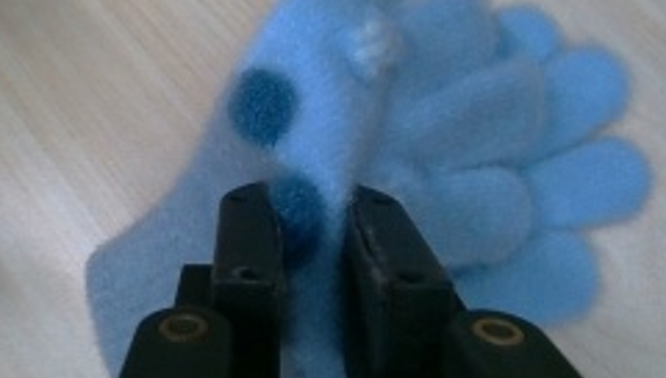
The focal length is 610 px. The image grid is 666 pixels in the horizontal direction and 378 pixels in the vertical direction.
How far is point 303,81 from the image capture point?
0.301ft

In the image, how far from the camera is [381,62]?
9.4 cm

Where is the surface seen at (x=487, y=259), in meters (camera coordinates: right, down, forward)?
(0.031, 0.014, 0.128)

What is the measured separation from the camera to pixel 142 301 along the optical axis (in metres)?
0.095

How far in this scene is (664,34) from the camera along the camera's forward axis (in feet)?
0.537

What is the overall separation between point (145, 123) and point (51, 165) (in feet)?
0.098

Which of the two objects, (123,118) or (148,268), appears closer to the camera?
(148,268)

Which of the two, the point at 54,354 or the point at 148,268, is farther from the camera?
the point at 54,354

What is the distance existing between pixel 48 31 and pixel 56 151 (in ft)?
0.119

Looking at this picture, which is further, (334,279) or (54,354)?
(54,354)

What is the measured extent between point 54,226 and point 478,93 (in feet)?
0.389

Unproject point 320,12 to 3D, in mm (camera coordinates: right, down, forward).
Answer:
(-2, -27, 94)

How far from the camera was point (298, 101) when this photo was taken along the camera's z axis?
0.091 m

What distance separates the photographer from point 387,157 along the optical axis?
0.328 ft

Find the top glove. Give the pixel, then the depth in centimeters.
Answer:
(434, 115), 10.2 centimeters

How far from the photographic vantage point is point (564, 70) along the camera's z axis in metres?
0.154

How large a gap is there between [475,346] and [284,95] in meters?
0.045

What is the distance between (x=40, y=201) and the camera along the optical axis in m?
0.161
